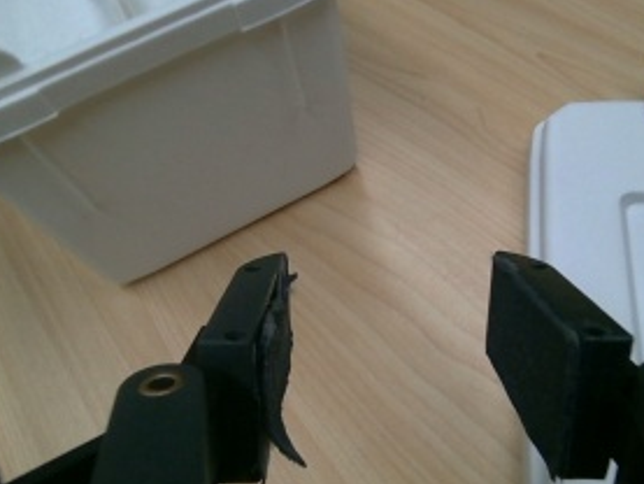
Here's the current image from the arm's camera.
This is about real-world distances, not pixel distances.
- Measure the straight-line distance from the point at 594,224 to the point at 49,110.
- Straight line: 8.8 inches.
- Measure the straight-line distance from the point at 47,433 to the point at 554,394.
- Straight line: 9.8 inches.
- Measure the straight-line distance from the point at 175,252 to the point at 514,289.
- Straight line: 8.7 inches.
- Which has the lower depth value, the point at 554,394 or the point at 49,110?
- The closer one is the point at 554,394.
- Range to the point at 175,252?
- Maybe 10.8 inches.
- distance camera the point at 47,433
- Around 9.6 inches.
